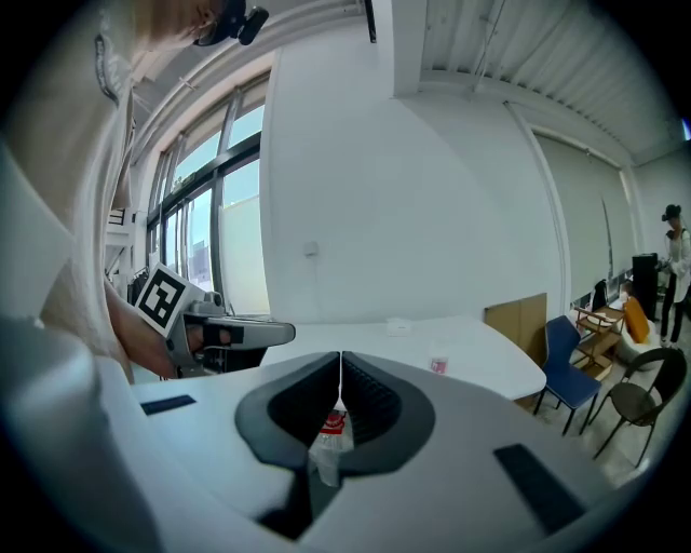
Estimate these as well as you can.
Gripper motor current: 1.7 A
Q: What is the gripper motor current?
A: The gripper motor current is 1.7 A.
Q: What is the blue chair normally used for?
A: Sitting on
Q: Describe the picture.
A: A gripper holds a small clear and red item over a white table in a bright white room with windows, chairs and people.
Q: Tell me: point (x=309, y=294) or the container at (x=439, y=366), which is nearer the camera?
A: the container at (x=439, y=366)
Q: Can you tell how far the spot at (x=398, y=325) is from the camera?
A: 65.1 cm
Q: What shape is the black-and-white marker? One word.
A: Square
